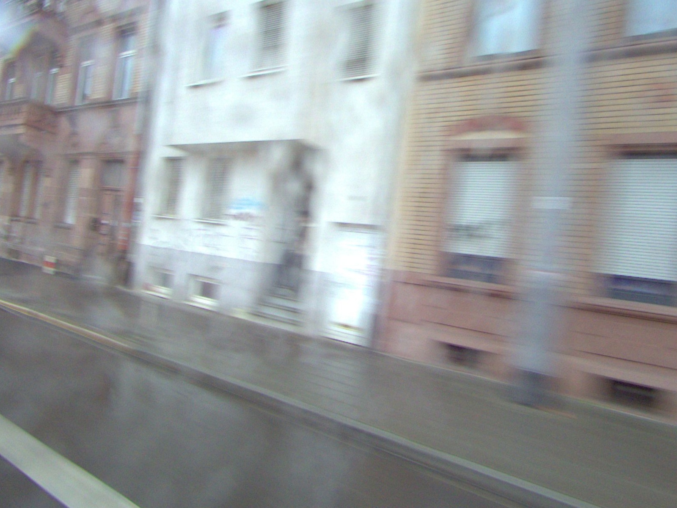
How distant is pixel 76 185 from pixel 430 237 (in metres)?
12.0

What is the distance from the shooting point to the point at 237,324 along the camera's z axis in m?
8.32

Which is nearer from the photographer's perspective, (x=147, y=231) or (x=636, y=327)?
(x=636, y=327)

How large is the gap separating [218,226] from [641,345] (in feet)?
26.3

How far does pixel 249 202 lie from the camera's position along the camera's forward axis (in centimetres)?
901

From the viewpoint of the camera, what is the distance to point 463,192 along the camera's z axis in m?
6.66

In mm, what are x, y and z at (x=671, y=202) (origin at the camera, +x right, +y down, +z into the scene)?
(4283, -635, 5147)

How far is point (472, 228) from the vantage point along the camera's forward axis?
6.51 meters

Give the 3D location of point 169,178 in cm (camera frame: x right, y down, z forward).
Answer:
(-421, -180, 1079)

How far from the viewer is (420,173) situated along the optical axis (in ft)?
22.7

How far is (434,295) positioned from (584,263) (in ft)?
7.13

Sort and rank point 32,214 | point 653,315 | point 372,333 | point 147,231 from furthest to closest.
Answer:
point 32,214, point 147,231, point 372,333, point 653,315

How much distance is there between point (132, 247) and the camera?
36.3 ft

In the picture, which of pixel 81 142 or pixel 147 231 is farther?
pixel 81 142

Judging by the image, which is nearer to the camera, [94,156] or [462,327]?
[462,327]

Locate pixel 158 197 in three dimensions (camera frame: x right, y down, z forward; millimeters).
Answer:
(-4528, -1346, 10836)

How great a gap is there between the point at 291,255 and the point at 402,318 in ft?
9.76

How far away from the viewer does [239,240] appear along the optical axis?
9.07 m

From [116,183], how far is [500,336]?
1138 centimetres

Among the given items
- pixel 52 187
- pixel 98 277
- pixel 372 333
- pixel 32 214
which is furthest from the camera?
pixel 32 214

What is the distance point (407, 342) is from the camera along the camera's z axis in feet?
21.9

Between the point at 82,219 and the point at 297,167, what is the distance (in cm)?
736

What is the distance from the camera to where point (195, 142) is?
360 inches
